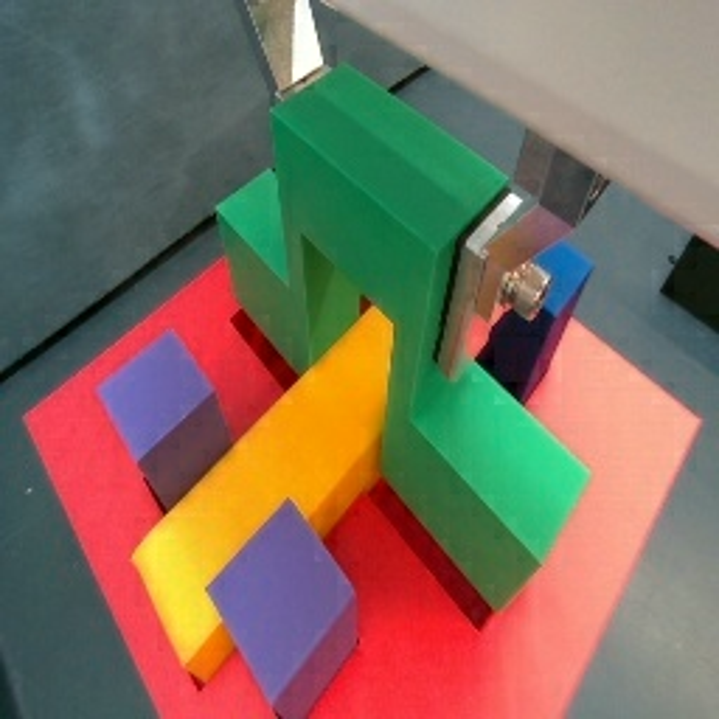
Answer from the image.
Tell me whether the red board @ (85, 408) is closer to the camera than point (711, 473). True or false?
true
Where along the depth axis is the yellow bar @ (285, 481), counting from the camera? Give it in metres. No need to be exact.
approximately 0.16 metres
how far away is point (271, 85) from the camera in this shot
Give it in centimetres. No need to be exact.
approximately 13 centimetres
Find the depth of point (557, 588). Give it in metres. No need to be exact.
approximately 0.17 metres
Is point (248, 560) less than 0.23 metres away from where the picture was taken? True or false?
true
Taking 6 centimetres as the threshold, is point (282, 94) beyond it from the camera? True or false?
true
